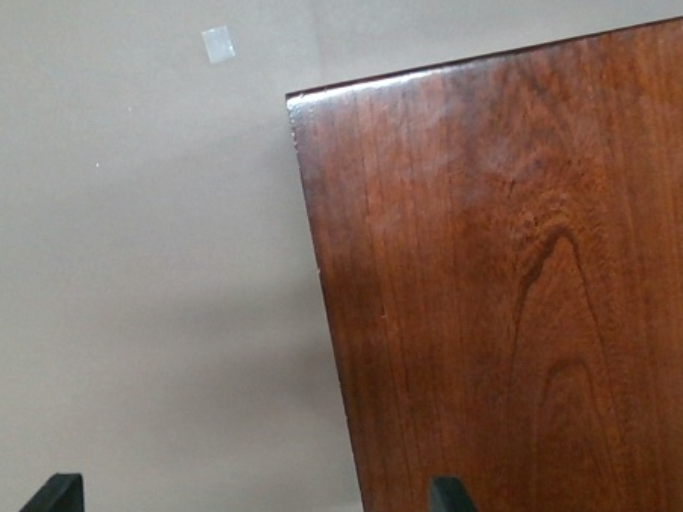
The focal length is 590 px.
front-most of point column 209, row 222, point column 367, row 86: point column 367, row 86
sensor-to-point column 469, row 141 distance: 37 cm
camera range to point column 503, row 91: 37 cm
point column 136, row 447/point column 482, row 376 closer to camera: point column 482, row 376
